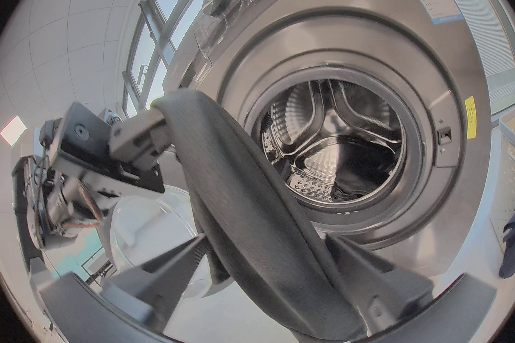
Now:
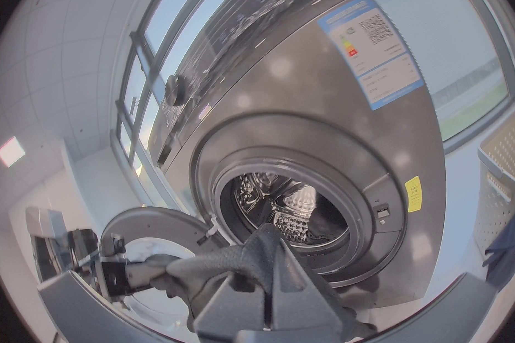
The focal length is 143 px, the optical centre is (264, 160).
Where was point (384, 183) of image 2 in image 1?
[447, 101]
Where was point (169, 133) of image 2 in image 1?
[198, 51]
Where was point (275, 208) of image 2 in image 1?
[294, 171]
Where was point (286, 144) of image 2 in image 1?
[353, 46]
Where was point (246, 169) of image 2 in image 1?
[296, 79]
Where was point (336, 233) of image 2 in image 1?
[372, 188]
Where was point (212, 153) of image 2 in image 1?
[252, 68]
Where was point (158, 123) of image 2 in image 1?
[182, 50]
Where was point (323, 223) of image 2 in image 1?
[355, 179]
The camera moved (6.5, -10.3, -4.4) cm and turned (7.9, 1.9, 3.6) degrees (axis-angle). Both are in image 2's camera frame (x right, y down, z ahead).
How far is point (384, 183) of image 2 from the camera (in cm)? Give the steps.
Match in image 1: (447, 101)
Lens distortion: too large to triangulate
Depth ≈ 14.6 cm
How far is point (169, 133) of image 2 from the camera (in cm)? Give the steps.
Match in image 1: (198, 51)
Lens distortion: too large to triangulate
Depth ≈ 27.0 cm
